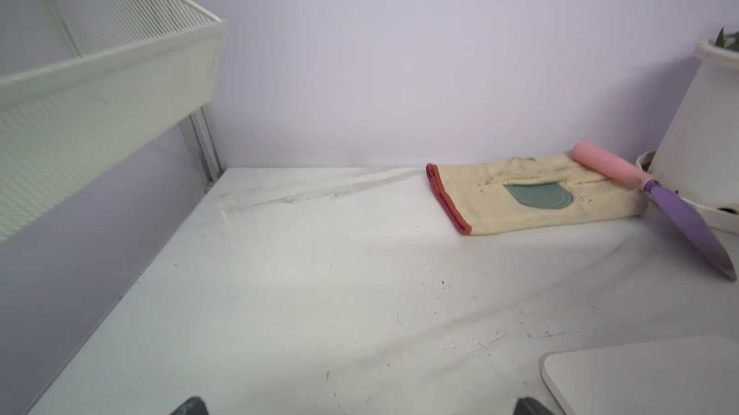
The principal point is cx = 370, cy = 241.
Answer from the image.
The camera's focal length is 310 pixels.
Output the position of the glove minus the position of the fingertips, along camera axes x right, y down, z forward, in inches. 8.1, -3.9, 10.6
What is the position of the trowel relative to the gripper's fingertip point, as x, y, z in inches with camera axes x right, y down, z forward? 12.0, -2.8, 7.7
